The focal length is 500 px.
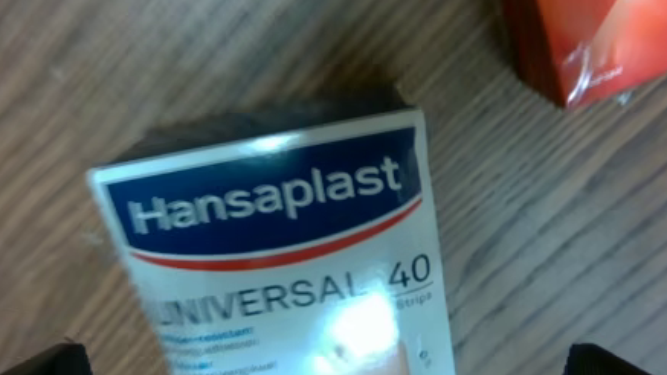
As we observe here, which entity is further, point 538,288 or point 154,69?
point 538,288

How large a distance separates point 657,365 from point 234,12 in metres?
0.186

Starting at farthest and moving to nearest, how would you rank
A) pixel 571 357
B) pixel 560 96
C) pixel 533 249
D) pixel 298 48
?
pixel 533 249, pixel 298 48, pixel 560 96, pixel 571 357

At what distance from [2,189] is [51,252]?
0.025m

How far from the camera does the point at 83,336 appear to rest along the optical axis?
17.5cm

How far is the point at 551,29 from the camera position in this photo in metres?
0.111

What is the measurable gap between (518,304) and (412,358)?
2.22 inches

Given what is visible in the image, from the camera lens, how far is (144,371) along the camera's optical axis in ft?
0.590

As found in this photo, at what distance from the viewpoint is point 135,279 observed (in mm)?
122

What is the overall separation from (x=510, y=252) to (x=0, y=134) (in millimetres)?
165

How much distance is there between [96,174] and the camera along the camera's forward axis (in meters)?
0.114

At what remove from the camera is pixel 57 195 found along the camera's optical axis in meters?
0.156

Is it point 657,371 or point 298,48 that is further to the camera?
point 657,371

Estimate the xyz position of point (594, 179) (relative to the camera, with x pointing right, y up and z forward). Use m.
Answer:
(0.080, 0.003, 0.154)

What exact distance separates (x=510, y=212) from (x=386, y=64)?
61 mm

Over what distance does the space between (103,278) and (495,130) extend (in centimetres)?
13.7

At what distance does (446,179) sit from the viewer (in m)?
0.154

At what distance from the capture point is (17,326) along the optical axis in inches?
6.83

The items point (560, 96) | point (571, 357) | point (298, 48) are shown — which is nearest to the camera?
point (571, 357)

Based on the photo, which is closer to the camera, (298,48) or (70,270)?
(298,48)

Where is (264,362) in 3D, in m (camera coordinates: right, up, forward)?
(-0.018, -0.045, 0.127)

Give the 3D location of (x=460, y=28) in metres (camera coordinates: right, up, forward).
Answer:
(0.035, 0.044, 0.139)

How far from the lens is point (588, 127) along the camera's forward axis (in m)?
0.148
